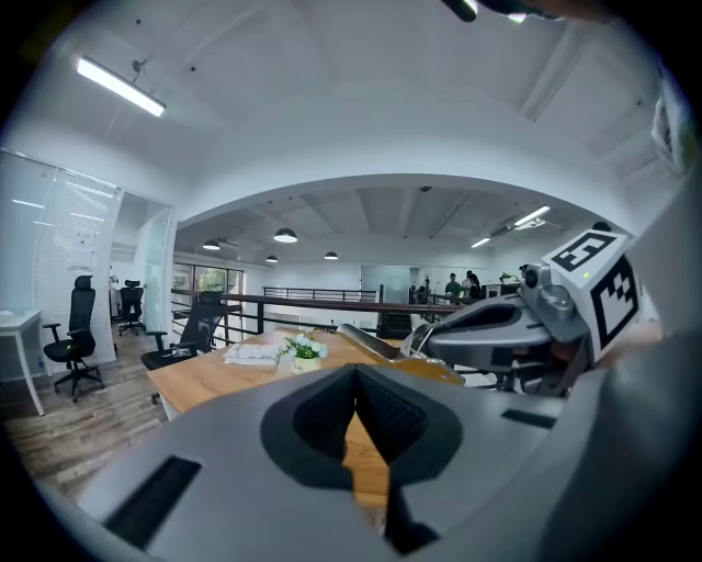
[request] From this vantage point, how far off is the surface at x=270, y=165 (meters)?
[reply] 1.51 m
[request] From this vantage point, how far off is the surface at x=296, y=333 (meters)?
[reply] 1.16 m
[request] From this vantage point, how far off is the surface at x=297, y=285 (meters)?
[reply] 6.34 m
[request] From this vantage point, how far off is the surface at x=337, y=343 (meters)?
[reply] 0.99 m
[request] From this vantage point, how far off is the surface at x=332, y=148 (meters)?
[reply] 1.32 m
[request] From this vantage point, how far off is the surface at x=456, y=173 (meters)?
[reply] 1.05 m
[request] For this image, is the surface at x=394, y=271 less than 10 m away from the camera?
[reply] Yes
